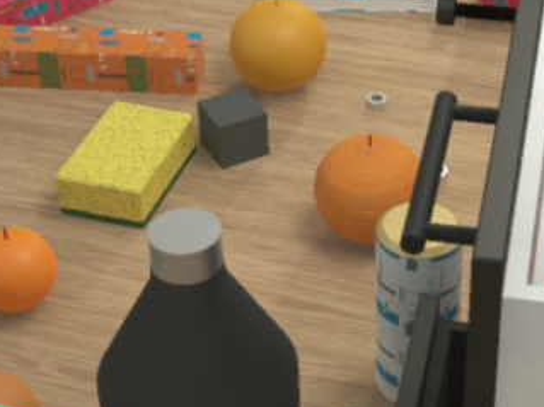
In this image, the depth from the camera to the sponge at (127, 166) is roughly 107.5 cm.
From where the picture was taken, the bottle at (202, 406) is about 58.5 cm away.
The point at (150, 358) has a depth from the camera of 58.6 cm.
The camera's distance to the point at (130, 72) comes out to 120.9 cm.
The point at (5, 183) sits 112.6 cm from the camera.
